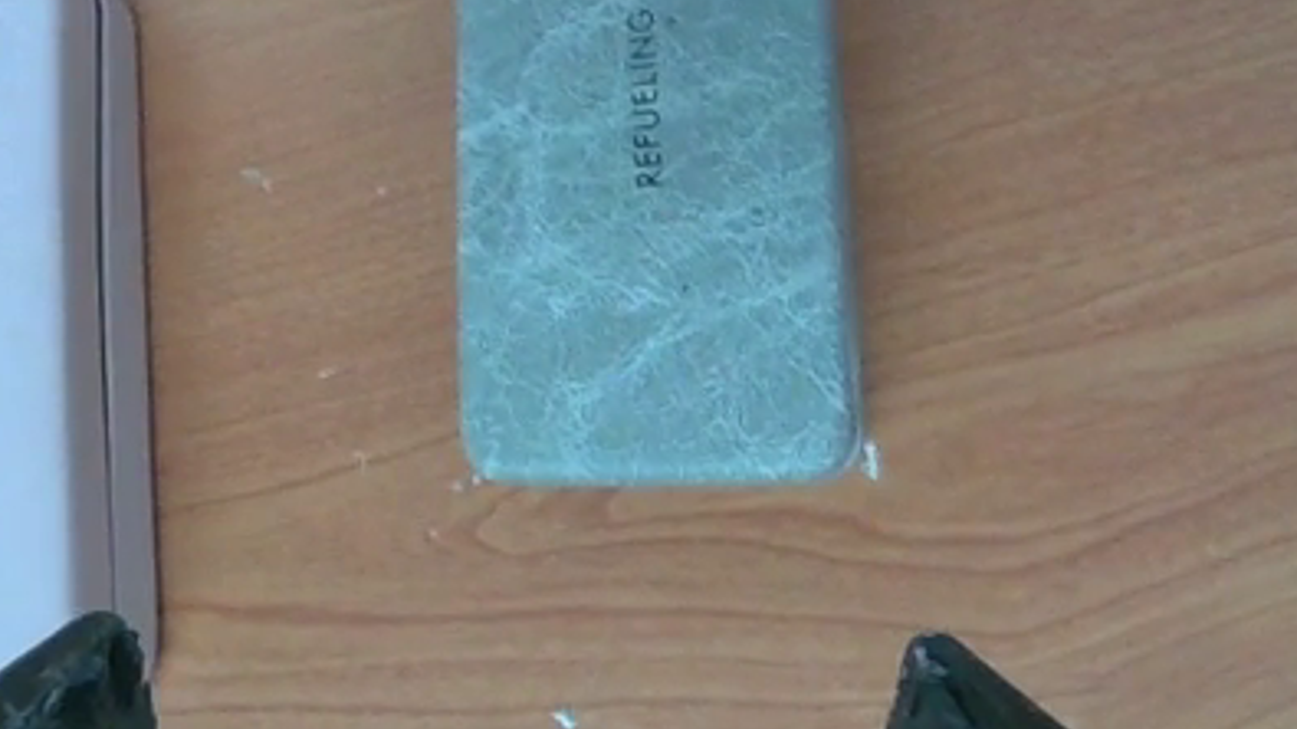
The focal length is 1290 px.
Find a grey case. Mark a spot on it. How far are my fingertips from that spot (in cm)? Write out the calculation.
Where the fingertips would meet: at (521, 674), depth ≈ 9.6 cm
Grey case: at (651, 146), depth ≈ 21.7 cm
Forward = object depth - fingertip depth = 21.7 - 9.6 = 12.1 cm
Right of the fingertips ≈ 2.4 cm
Down from the fingertips ≈ -4.8 cm
Total distance = √(forward² + right² + down²) = √(12.1² + 2.4² + (-4.8)²) = 13.2 cm
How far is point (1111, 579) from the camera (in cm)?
21.8
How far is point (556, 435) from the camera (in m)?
0.215
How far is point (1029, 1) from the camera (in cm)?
23.7
